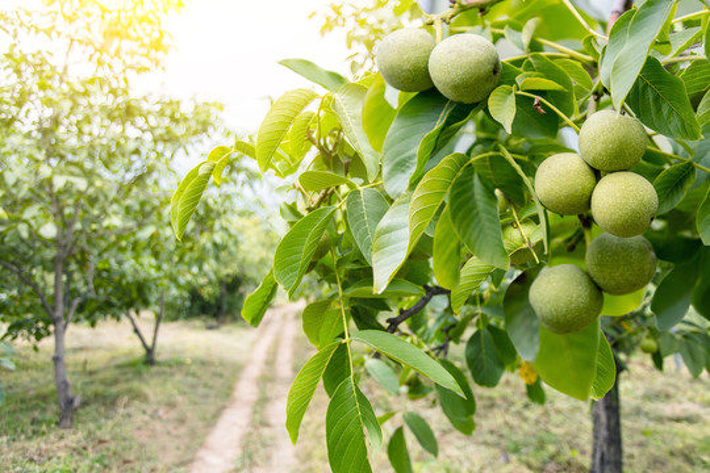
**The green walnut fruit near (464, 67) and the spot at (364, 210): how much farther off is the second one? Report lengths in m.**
approximately 0.079 meters

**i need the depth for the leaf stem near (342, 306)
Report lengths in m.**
approximately 0.470 meters

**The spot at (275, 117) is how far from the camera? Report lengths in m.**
approximately 0.425 meters

